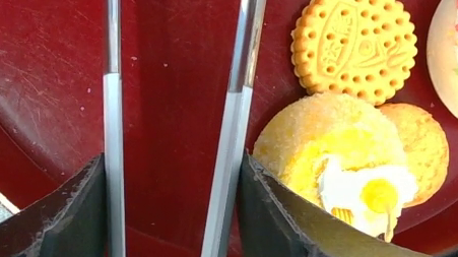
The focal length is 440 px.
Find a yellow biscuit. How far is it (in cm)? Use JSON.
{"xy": [352, 35], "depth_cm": 16.3}
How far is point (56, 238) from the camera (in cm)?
8.1
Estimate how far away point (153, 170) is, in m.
0.171
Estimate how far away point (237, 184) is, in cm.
14.1
